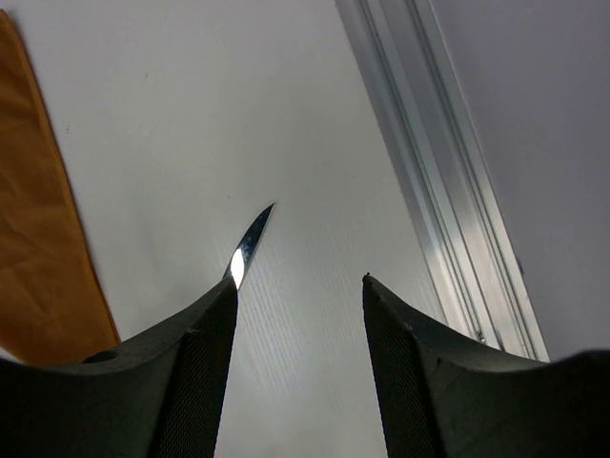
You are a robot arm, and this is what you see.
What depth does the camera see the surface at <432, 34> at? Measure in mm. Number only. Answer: 282
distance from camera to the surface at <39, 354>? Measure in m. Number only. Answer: 0.407
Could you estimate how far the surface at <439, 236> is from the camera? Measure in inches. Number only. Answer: 11.7
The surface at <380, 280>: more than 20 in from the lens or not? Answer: Nope.
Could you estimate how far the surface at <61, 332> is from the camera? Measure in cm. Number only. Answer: 39.7
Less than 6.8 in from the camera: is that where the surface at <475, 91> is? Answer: Nope.
